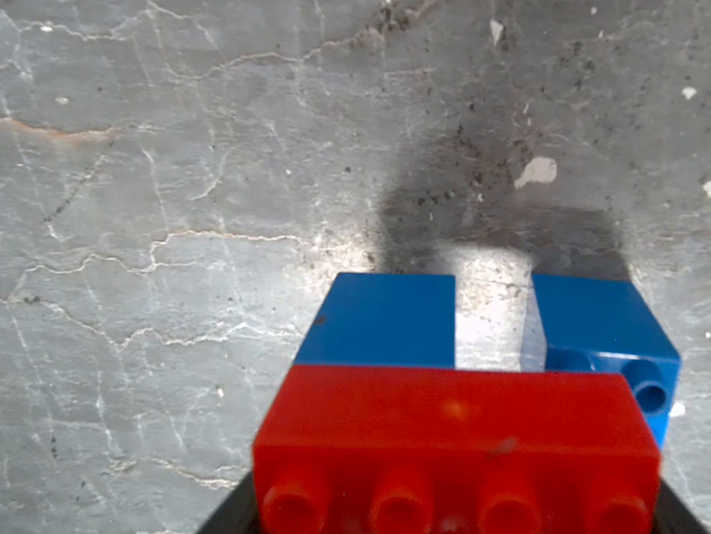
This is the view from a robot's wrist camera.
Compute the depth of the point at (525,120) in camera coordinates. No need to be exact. Along the camera's viewing axis, the point at (525,120) is 5 inches out.
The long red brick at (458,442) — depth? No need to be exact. From the lens, the long red brick at (458,442) is about 3 inches away.
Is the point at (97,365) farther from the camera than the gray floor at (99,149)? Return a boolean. true
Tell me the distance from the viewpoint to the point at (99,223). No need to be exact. Looking through the camera, the point at (99,223) is about 7 inches away.
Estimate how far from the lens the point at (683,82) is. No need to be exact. From the lens, the point at (683,82) is about 4 inches away.
